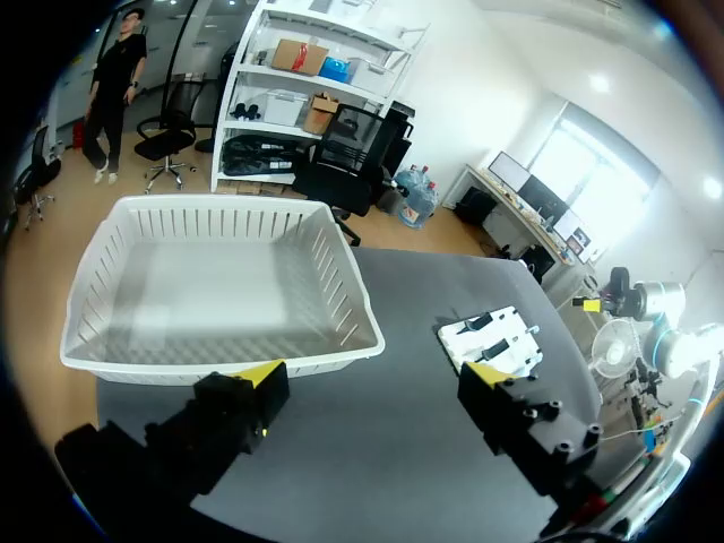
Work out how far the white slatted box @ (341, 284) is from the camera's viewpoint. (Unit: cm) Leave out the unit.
28.9
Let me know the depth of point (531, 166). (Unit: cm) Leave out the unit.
247.0
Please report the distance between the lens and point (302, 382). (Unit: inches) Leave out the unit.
9.2
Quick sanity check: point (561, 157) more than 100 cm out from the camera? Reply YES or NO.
YES
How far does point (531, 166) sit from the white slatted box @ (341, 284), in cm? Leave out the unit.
345.2
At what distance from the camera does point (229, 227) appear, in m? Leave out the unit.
0.302
